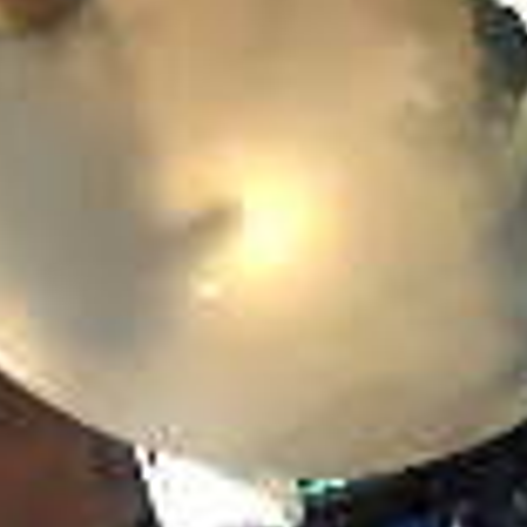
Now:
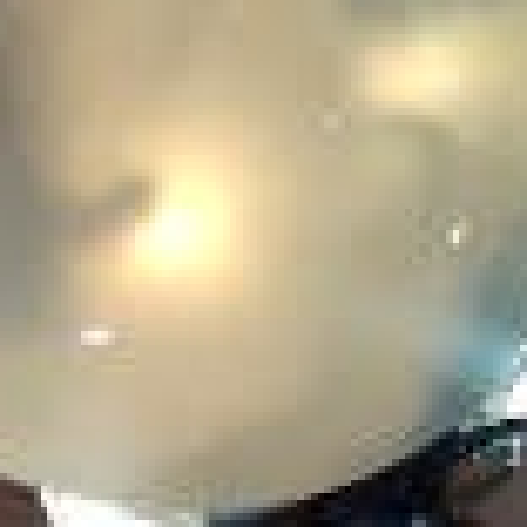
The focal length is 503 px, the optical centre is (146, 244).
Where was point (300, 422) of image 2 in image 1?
[401, 388]
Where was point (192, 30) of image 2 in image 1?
out of view
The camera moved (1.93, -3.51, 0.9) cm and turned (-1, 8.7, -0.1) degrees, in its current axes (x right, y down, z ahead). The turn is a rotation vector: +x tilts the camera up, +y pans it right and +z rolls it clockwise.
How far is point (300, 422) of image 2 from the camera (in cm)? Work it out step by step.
Match in image 1: (401, 388)
Lens distortion: too large to triangulate
Depth ≈ 38.2 cm
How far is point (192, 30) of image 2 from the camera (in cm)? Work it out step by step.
Match in image 1: out of view, so can't triangulate
Depth ≈ 33.4 cm
